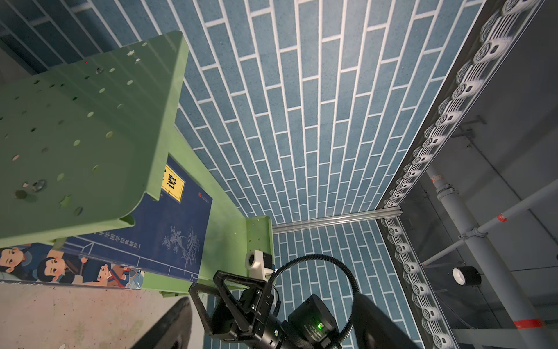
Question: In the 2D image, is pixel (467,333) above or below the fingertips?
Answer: below

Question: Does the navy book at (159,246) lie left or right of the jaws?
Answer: left

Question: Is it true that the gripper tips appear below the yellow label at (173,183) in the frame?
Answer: yes

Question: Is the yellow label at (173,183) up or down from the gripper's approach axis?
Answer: down

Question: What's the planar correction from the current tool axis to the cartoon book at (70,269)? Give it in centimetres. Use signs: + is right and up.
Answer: (-25.7, -10.9)

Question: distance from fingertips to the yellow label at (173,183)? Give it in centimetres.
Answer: 24.7

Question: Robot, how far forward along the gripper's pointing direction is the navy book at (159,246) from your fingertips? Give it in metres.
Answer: 0.128

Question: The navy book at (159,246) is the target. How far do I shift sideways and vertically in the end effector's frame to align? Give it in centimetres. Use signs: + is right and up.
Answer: (-13.5, -7.8)

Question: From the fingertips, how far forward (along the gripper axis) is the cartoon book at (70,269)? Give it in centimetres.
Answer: 12.5

